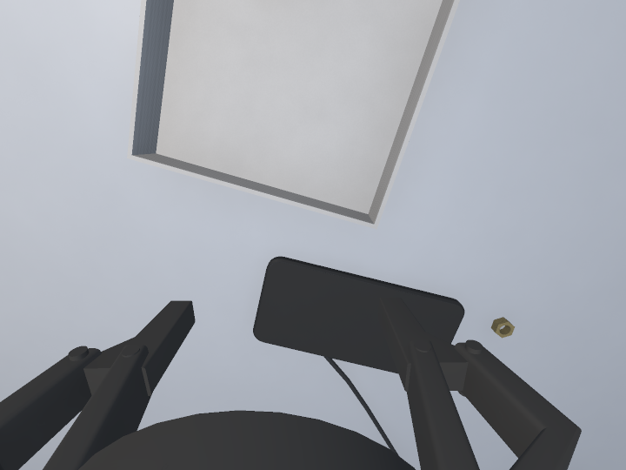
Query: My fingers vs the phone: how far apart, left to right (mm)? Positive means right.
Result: 34
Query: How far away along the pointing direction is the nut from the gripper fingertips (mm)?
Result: 93
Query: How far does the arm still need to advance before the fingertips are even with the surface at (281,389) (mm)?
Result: 102
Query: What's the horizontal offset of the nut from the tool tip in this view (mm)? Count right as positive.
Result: 162
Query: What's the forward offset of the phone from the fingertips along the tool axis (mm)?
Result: 94
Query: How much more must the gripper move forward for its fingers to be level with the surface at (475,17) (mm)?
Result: 103
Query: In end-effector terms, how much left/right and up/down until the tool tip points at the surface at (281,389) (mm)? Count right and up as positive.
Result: [-16, -146]
